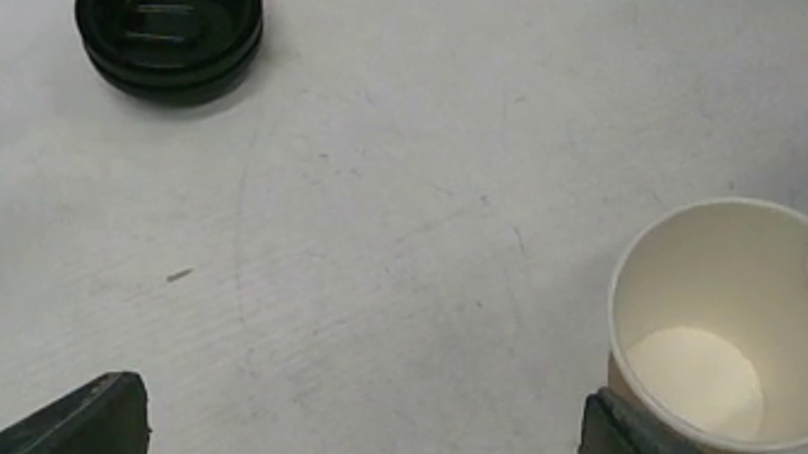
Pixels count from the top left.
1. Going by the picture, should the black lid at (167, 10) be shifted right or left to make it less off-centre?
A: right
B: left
A
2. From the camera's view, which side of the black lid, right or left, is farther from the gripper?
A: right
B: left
B
